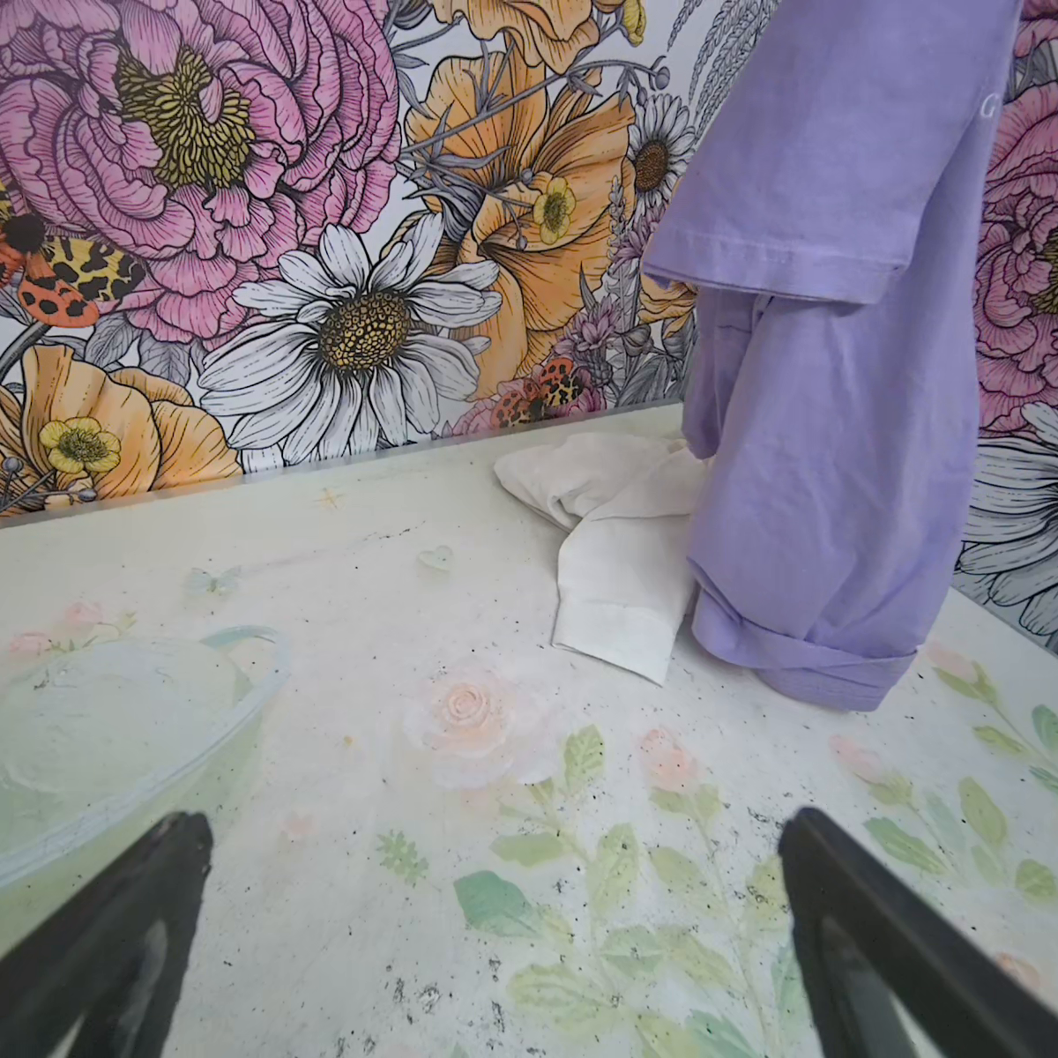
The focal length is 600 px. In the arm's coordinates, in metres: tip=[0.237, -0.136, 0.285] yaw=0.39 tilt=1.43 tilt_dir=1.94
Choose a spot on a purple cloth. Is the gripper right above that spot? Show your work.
Purple cloth: pixel (819, 229)
Where the gripper would land: below the picture
Offset right in the picture ≈ 0.182 m
Offset up in the picture ≈ 0.308 m
Picture right, in the arm's axes = (cos(yaw), sin(yaw)) = (cos(0.39), sin(0.39)) = (0.925, 0.380)
Picture up, in the arm's axes = (-sin(yaw), cos(yaw)) = (-0.380, 0.925)
Move = offset right × picture right + offset up × picture up = 0.182 × (0.925, 0.380) + 0.308 × (-0.380, 0.925) = (0.051, 0.354) m
Goal = tip + move = (0.237, -0.136) + (0.051, 0.354) = (0.288, 0.218) m
Length of the move = √(0.051² + 0.354²) = 0.358 m
Lined up (within 0.02 m)? 0.358 ≥ 0.02, so no
